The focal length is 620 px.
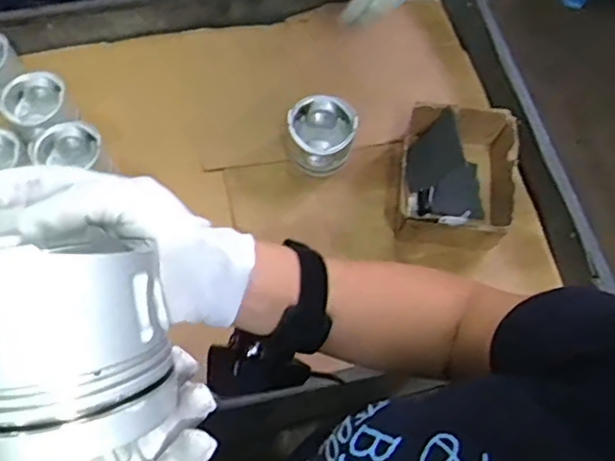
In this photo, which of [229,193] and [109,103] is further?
[109,103]

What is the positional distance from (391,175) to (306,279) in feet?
1.994

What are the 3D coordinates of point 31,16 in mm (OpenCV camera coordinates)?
(-460, -356, 1020)

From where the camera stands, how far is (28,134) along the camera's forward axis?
94.3cm

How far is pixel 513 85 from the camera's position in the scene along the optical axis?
3.209ft

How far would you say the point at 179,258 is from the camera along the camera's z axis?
0.331 metres

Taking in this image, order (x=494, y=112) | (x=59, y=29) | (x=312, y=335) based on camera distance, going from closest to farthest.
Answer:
(x=312, y=335) → (x=494, y=112) → (x=59, y=29)

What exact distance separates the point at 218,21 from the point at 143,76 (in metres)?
0.165

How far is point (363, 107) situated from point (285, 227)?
292 millimetres

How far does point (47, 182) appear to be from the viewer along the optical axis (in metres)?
0.342

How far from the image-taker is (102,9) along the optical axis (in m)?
1.043

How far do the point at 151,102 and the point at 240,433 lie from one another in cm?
67.4

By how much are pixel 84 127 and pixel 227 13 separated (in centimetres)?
34.3

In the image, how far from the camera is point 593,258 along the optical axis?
0.869m

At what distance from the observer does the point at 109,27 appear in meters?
1.063

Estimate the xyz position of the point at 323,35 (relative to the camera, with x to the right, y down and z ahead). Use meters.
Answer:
(0.027, -0.344, 1.096)

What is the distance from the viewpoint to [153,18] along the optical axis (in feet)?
3.533

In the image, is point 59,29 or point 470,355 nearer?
point 470,355

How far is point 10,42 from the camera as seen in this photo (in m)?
1.005

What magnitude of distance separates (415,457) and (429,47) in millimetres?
942

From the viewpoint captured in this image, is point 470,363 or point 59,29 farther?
point 59,29

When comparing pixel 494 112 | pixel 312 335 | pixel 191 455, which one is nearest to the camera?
pixel 191 455

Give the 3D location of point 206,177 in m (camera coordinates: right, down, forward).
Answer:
(-0.164, -0.087, 0.999)
